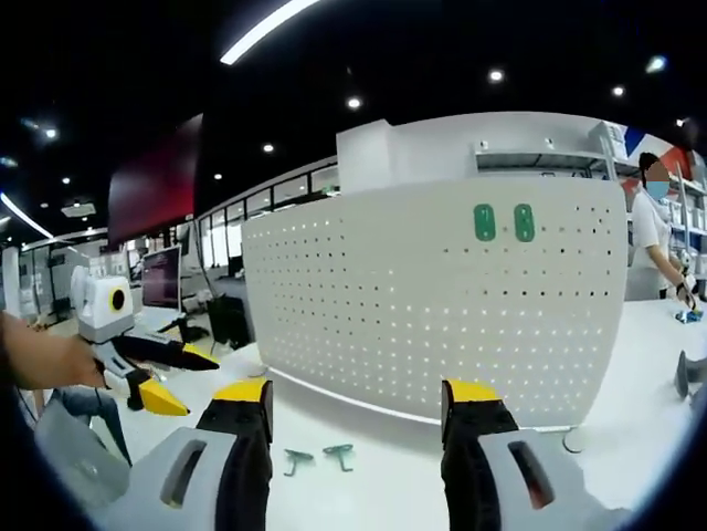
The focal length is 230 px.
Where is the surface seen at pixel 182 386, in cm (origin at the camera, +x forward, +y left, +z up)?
(40.9, 43.2, -28.0)

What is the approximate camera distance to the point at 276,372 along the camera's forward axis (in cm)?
51.8

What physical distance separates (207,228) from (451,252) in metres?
7.543

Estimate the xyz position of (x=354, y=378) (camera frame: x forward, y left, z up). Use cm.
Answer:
(38.8, 0.5, -18.7)

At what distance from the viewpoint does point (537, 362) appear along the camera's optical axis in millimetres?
225

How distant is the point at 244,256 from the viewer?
50.3 centimetres

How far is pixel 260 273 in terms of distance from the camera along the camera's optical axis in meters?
0.478

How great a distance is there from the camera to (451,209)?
0.862 feet

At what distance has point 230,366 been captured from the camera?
1.759ft

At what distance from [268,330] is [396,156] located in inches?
107.78

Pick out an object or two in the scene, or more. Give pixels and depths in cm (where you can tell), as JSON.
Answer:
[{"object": "table", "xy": [387, 487]}, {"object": "pegboard", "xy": [442, 310], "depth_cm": 28.9}]

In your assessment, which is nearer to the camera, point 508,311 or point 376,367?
point 508,311

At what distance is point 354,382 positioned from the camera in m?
0.389

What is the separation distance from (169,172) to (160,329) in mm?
493

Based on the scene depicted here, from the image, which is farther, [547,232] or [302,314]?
[302,314]

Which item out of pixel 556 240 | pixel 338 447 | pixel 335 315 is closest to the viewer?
pixel 556 240

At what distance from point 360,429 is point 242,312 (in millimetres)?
2411

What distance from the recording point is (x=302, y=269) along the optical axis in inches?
16.03
